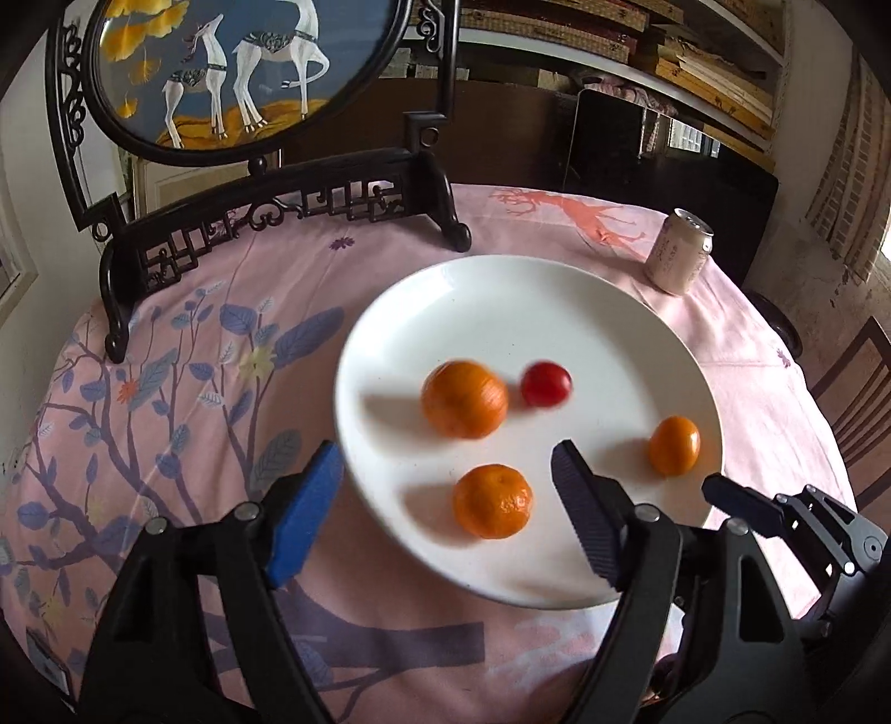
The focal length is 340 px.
Estimate the distance that separates the can at (x=679, y=258) and the white plate at (x=501, y=267). Answer in millimetres. About 214 mm.
What's the red fruit's width, in millimetres? About 33 mm.
What is the true 3D distance from the mandarin at (x=491, y=501) to the red fruit at (x=546, y=383), in millimetres? About 87 mm.
Of the large orange at (x=465, y=399) and the can, which lies nearer to the camera? The large orange.
I'd like to know the distance between the small orange at (x=674, y=445) and the large orange at (x=465, y=399). Answer in millimetres. About 132 mm.
